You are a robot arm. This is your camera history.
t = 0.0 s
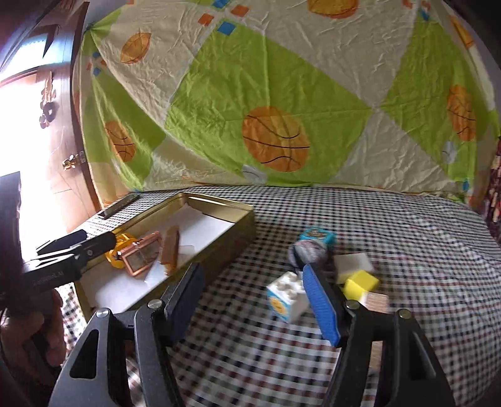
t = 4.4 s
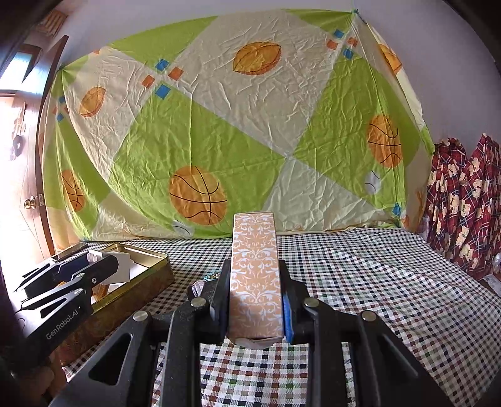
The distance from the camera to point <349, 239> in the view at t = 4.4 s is 443 millimeters.
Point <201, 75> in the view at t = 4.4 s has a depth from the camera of 404 millimeters.
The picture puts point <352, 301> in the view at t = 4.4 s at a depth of 234 millimeters.
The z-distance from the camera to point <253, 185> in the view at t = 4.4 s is 475 millimeters.
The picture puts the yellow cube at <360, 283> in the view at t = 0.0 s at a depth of 172 millimeters.
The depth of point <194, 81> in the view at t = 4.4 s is 407 millimeters.
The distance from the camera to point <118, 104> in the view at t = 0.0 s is 440 millimeters.
